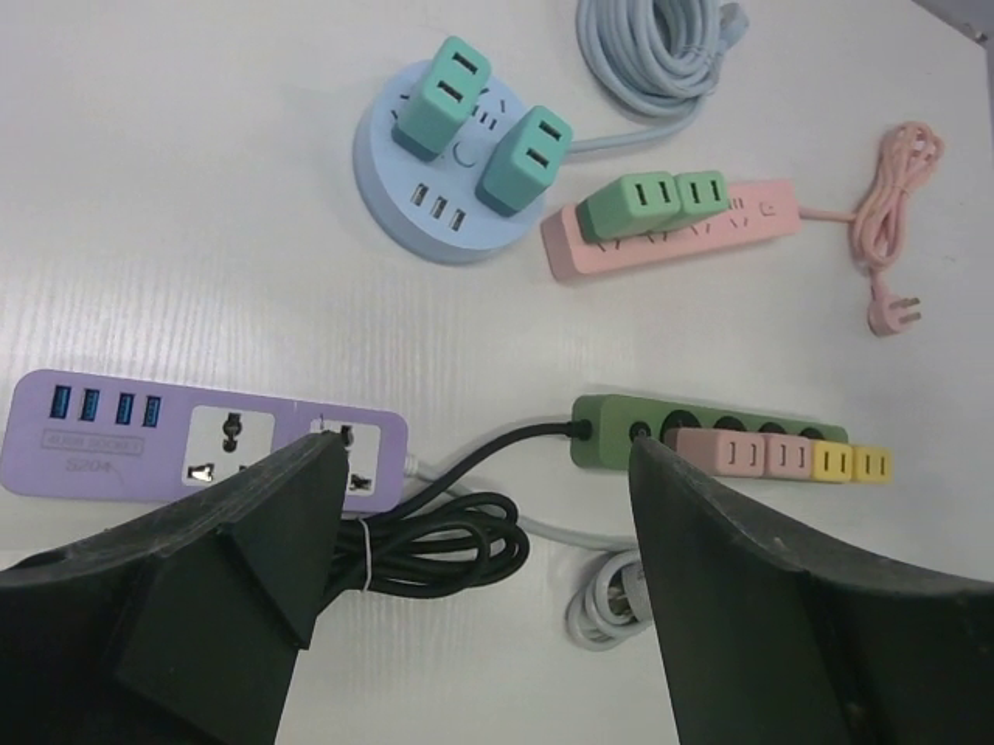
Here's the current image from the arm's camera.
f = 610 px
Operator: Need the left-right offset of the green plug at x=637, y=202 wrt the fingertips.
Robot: 75 mm to the right
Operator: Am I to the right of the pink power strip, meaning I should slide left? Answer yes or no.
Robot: No
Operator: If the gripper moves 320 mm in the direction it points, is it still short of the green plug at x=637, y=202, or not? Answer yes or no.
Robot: No
